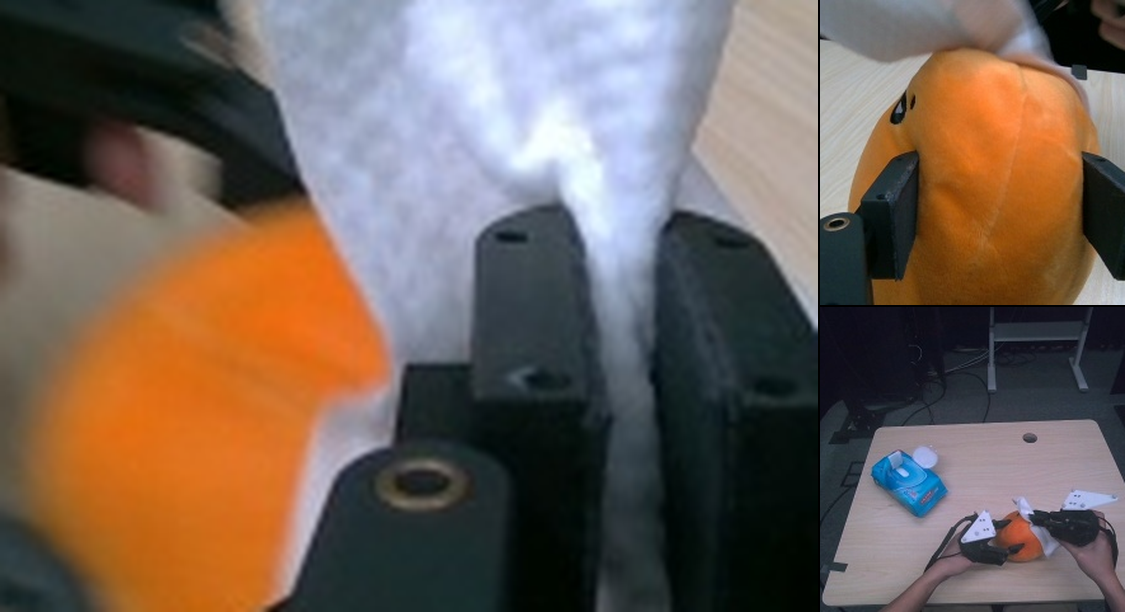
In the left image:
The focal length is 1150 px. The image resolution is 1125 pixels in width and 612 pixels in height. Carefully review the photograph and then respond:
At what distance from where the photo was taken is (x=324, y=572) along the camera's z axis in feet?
0.209

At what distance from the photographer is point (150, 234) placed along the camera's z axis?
305mm

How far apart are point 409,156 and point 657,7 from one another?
0.096ft

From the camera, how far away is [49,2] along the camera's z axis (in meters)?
0.163

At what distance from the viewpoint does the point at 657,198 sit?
10.3 centimetres

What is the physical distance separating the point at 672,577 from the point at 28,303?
0.236 m

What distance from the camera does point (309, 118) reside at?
116mm

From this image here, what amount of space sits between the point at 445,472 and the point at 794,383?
25 millimetres

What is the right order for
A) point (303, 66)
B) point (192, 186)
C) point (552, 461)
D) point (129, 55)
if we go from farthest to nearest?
point (192, 186)
point (129, 55)
point (303, 66)
point (552, 461)

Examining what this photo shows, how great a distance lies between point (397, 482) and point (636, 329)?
38mm

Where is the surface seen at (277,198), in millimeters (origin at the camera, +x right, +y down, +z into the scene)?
(-18, -16, 164)

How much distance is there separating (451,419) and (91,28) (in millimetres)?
100

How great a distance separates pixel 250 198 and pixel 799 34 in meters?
0.212

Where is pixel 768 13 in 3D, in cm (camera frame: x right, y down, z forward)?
(10.6, -8.7, 32.6)

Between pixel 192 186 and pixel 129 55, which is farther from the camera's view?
pixel 192 186

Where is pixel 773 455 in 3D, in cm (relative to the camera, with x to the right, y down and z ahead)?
(2.4, 1.0, 7.5)

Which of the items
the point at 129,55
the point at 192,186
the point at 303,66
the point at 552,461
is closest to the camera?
the point at 552,461

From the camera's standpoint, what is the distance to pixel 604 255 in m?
0.104

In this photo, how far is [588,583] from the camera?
0.078 meters

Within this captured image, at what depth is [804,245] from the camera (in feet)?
0.883

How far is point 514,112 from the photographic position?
4.41 inches

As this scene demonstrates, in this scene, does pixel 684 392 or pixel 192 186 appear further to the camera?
pixel 192 186
